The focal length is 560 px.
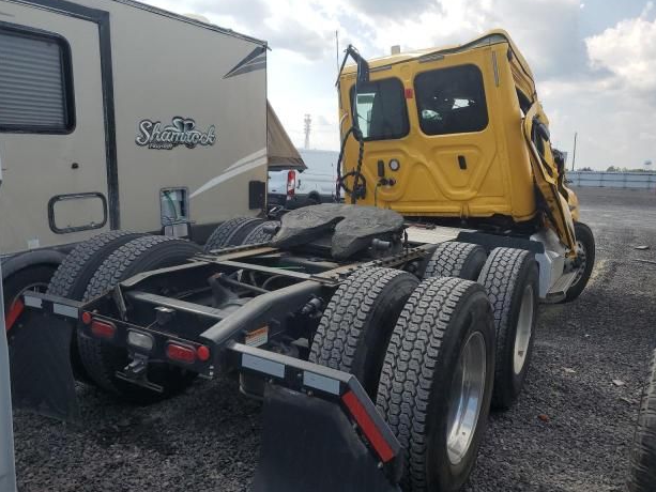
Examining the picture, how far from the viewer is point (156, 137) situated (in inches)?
214

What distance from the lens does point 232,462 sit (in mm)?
3168

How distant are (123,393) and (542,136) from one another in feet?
15.2

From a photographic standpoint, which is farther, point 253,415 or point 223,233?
point 223,233

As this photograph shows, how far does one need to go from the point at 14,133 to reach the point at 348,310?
3.16 m

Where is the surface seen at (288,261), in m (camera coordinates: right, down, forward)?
(-0.29, 0.11, 4.07)

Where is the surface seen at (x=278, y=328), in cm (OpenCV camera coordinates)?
(-26, 44, 296)

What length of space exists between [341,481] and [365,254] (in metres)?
2.02

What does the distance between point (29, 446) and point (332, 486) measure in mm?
2009

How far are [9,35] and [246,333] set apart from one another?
128 inches

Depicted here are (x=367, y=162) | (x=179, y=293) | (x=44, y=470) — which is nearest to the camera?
(x=44, y=470)

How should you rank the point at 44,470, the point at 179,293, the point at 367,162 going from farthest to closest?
the point at 367,162, the point at 179,293, the point at 44,470

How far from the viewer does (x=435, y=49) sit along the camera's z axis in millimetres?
5560

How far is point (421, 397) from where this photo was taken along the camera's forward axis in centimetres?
250

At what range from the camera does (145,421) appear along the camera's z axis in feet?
11.8

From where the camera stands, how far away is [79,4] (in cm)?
461

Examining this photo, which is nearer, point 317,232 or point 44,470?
point 44,470

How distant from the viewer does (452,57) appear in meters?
5.41

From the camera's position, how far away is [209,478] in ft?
9.85

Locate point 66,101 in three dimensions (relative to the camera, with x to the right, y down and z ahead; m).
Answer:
(-2.18, -1.21, 4.67)

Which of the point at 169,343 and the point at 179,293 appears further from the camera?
the point at 179,293

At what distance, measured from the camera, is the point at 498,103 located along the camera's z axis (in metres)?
5.31

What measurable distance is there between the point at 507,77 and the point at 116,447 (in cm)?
445
